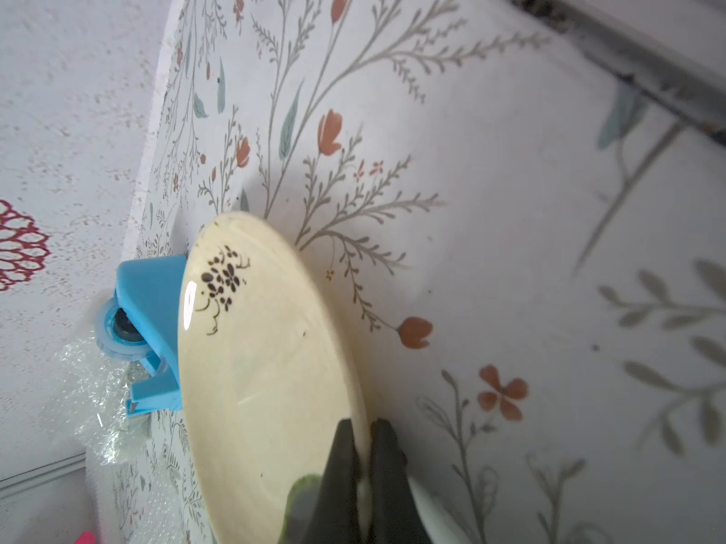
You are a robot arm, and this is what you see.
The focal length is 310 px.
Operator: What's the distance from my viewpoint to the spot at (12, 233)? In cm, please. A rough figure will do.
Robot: about 34 cm
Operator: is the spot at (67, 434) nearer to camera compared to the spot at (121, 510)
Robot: yes
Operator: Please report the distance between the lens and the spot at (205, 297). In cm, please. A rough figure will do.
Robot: about 17 cm
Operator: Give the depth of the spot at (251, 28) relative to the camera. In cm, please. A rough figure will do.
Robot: about 15 cm
